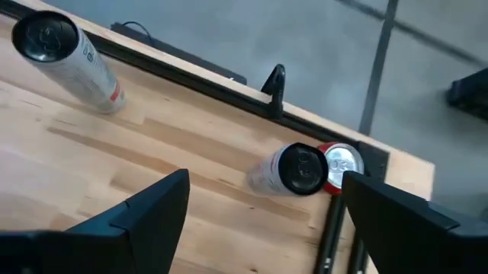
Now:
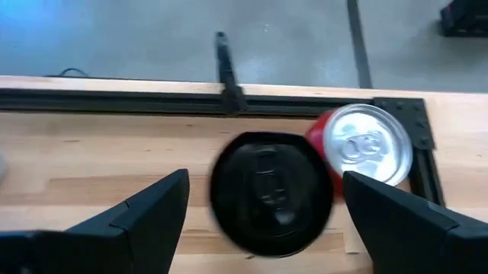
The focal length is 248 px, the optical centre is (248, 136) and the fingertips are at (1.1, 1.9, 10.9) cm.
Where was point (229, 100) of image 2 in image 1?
[273, 111]
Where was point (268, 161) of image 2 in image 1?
[305, 157]
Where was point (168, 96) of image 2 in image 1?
[236, 93]
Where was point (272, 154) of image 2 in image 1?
[306, 154]
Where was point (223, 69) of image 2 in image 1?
[276, 88]
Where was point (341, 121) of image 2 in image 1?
[335, 149]
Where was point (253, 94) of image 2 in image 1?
[288, 112]
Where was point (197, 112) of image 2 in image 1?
[249, 109]
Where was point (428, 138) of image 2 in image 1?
[382, 177]
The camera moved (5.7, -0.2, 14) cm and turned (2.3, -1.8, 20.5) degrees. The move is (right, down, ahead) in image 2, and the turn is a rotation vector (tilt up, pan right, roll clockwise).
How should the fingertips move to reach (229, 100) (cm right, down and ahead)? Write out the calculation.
In image 1: (273, 111)
Lens distortion: small
With the camera's turn undone = (273, 111) rotated by (-2.3, 1.8, -20.5) degrees = (272, 112)
Parallax in x = 272 - 229 = 43 px
Pixels from centre = 272 - 248 = 24 px
Depth = (focal length · move right - pixels from centre · move ahead) / parallax = (248 · 5.7 - 24 · 14) / 43 = (1413.6 - 336) / 43 = 1077.6 / 43 = 25.1 cm
Right of the camera = (x - centre x) · depth / focal length = (229 - 248) · 25.1 / 248 = -1.9 cm
Down from the camera = (y - centre y) · depth / focal length = (100 - 136) · 25.1 / 248 = -3.6 cm
Offset = (right, down, depth) - fingertips = (-1.9, -3.6, 25.1) - (1.1, 1.9, 10.9) = (-3.0, -5.5, 14.2) cm
Is that point where the fingertips would close? no
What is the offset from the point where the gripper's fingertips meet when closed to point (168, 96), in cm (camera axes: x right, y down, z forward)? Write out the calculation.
In image 1: (236, 93)
Lens distortion: small
With the camera's turn undone = (236, 93) rotated by (-2.3, 1.8, -20.5) degrees = (231, 109)
Parallax in x = 231 - 168 = 63 px
Pixels from centre = 231 - 248 = -17 px
Depth = (focal length · move right - pixels from centre · move ahead) / parallax = (248 · 5.7 - (-17) · 14) / 63 = (1413.6 - (-238)) / 63 = 1651.6 / 63 = 26.2 cm
Right of the camera = (x - centre x) · depth / focal length = (168 - 248) · 26.2 / 248 = -8.5 cm
Down from the camera = (y - centre y) · depth / focal length = (96 - 136) · 26.2 / 248 = -4.2 cm
Offset = (right, down, depth) - fingertips = (-8.5, -4.2, 26.2) - (1.1, 1.9, 10.9) = (-9.6, -6.1, 15.3) cm
Is that point where the fingertips would close? no
